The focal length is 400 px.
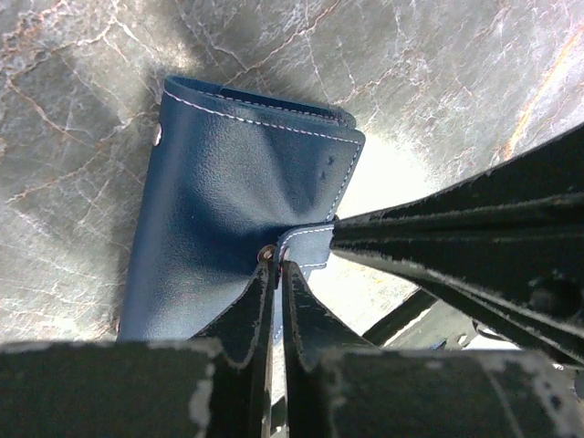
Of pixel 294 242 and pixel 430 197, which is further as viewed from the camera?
pixel 294 242

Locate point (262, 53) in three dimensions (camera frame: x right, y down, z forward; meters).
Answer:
(-0.009, -0.051, 0.122)

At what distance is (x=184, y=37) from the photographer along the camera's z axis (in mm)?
108

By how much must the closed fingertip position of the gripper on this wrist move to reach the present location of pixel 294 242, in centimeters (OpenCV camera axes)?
(0.6, -1.0, 0.1)

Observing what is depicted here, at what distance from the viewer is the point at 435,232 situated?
104 mm

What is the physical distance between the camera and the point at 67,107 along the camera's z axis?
4.01 inches

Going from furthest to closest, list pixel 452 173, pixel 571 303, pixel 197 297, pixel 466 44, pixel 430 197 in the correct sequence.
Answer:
pixel 452 173, pixel 466 44, pixel 197 297, pixel 430 197, pixel 571 303

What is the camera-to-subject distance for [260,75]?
0.412 ft

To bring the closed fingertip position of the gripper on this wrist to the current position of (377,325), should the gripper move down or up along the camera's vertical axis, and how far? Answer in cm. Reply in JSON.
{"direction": "down", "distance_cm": 5.4}

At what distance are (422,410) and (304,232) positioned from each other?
0.121 m

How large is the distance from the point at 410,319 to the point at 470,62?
18.2 cm

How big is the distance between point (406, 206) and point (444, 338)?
0.259 meters

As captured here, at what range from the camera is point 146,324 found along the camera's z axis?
136 millimetres

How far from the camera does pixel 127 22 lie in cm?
9.9

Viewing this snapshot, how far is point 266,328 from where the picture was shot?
86 mm

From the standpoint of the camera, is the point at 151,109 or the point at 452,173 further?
the point at 452,173

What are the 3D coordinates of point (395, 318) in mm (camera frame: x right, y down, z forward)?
(72, 70, 278)

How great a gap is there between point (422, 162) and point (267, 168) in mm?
98

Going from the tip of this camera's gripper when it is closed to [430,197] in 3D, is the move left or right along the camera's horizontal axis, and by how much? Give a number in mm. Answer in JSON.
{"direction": "right", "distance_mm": 42}

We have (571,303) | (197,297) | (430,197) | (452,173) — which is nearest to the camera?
(571,303)

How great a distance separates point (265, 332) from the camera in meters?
0.083

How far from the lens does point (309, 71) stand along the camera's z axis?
0.440 feet

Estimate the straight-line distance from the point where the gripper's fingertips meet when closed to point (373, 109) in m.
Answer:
0.074

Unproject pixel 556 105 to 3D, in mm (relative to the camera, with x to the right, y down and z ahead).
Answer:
(153, -66, 231)

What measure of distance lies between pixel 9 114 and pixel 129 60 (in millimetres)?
32

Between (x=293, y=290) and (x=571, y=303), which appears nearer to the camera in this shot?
(x=571, y=303)
